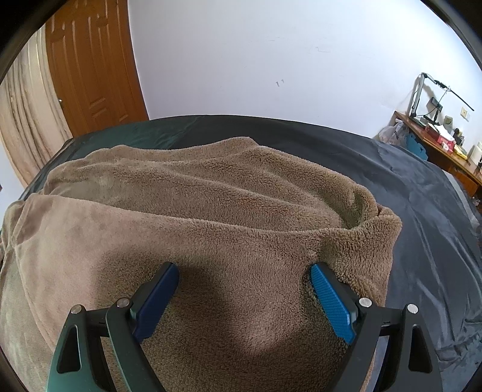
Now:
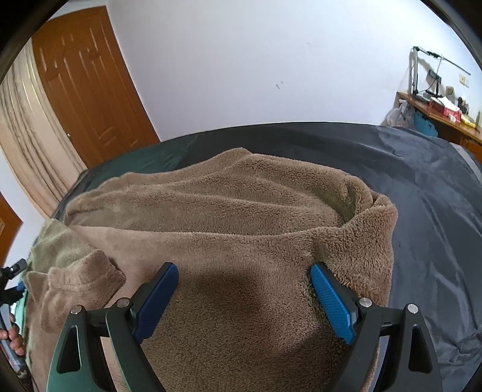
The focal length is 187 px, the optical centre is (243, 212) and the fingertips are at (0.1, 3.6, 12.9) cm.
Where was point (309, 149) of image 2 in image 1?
[313, 151]
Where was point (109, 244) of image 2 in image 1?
[94, 222]
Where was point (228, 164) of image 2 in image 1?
[234, 151]
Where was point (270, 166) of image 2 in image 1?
[279, 161]
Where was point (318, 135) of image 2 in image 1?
[322, 139]
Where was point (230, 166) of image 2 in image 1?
[236, 154]
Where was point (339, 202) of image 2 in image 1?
[345, 207]
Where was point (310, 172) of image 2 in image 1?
[319, 173]
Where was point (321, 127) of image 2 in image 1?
[324, 131]
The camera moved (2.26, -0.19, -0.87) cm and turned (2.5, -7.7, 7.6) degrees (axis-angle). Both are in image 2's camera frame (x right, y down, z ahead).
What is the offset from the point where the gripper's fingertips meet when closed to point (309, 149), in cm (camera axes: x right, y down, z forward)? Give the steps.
In image 1: (313, 151)
Lens distortion: small
Without the rotation = (313, 151) rotated by (-2.5, 7.7, -7.6) degrees = (333, 146)
Disparity in x = 333 - 309 = 24 px
Pixels from centre = 333 - 243 = 90 px
Depth = (focal length * move right - pixels from centre * move ahead) / disparity = (187 * 2.26 - 90 * (-0.87)) / 24 = (422.62 - (-78.3)) / 24 = 500.92 / 24 = 20.9 cm
Right of the camera ≈ 8.1 cm
Down from the camera ≈ -7.7 cm
Offset = (right, down, depth) - fingertips = (8.1, -7.7, 20.9) - (0.1, 3.6, 12.9) = (8.0, -11.3, 8.0) cm
If I closed now, would that point be between the fingertips? no
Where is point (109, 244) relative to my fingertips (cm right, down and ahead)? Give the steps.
In image 1: (94, 222)
Lens distortion: too large to triangulate
Depth ≈ 14.8 cm
Right of the camera ≈ -13.3 cm
Down from the camera ≈ 3.2 cm
Offset = (right, down, depth) - fingertips = (-13.3, 3.2, 14.8) - (0.1, 3.6, 12.9) = (-13.4, -0.4, 1.9) cm
If I closed now, would that point be between the fingertips? no
